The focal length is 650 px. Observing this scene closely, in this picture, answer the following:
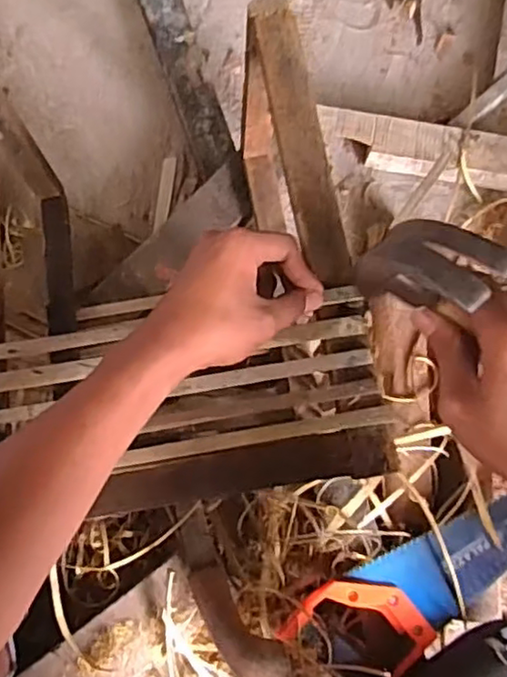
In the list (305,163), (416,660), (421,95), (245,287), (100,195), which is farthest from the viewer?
(421,95)

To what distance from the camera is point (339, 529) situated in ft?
2.356

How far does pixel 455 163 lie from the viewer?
2.878ft

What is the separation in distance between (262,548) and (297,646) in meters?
0.104

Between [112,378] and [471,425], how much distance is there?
203mm

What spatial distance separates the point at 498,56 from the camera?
950 mm

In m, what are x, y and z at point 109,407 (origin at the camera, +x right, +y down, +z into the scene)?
(-0.085, 0.041, 0.370)

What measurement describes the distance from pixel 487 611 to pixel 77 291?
583mm

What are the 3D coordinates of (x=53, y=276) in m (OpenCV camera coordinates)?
(-0.231, -0.071, 0.720)

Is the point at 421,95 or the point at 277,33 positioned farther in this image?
the point at 421,95

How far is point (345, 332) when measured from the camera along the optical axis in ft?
1.545

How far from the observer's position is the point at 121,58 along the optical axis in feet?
2.993

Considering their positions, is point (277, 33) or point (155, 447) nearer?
point (155, 447)

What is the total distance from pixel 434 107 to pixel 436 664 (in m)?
0.708

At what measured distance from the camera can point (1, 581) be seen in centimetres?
32.2

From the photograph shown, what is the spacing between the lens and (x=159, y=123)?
0.892 m

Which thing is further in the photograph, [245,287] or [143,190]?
[143,190]

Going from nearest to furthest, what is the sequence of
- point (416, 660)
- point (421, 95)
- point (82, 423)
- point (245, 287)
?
point (82, 423), point (245, 287), point (416, 660), point (421, 95)

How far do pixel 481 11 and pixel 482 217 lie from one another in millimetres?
308

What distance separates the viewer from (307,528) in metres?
0.714

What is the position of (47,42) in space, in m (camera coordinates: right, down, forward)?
(-0.295, -0.421, 0.908)

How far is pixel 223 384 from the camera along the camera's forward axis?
0.461 meters

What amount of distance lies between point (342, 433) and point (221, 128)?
0.521 metres
